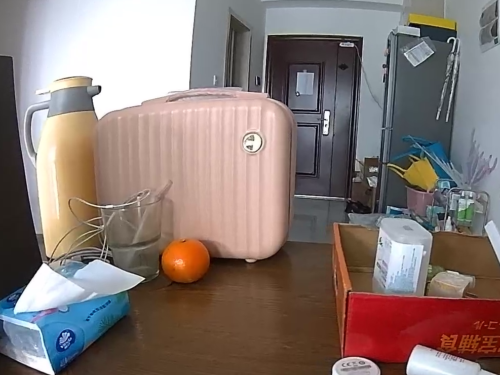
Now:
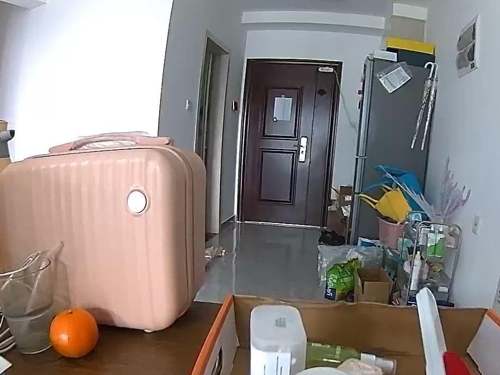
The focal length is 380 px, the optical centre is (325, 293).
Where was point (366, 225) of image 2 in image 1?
[393, 195]
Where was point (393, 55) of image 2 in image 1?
[417, 31]
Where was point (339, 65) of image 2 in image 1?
[359, 40]
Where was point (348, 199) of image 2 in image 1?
[373, 170]
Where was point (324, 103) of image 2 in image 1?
[346, 77]
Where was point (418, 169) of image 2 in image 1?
[443, 139]
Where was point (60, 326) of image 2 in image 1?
[174, 253]
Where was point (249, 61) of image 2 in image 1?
[270, 37]
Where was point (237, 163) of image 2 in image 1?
hidden
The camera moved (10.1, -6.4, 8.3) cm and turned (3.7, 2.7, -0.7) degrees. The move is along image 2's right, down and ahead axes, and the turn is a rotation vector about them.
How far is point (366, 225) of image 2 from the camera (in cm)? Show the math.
Same point in image 1: (393, 195)
Lens distortion: small
Corrected for the turn = (393, 195) rotated by (-3.7, -2.7, 0.7) degrees = (375, 222)
Parallax in x = 375 - 366 = 9 px, too small to triangulate
Depth by eye ≈ 300.9 cm
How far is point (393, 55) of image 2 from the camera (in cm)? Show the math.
Same point in image 1: (417, 31)
Lens distortion: too large to triangulate
Depth by eye ≈ 253.6 cm
